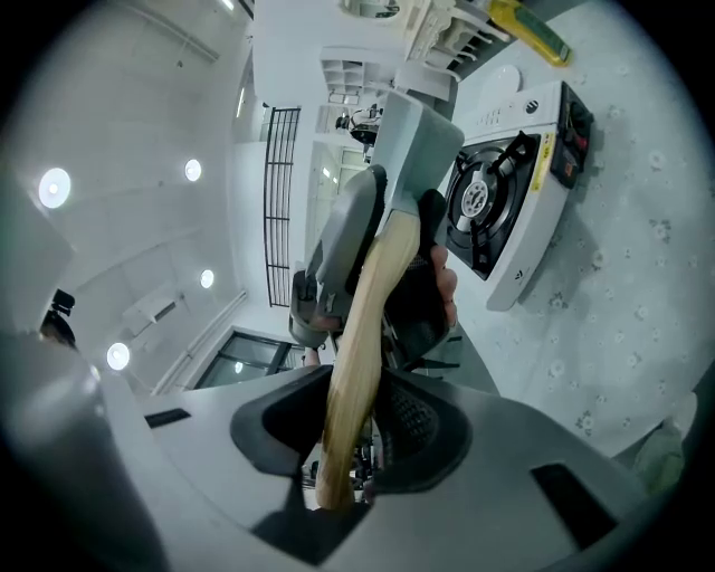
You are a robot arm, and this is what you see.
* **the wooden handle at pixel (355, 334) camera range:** 0.08m
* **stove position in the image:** (506, 206)
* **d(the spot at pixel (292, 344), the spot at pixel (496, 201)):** 5.67m
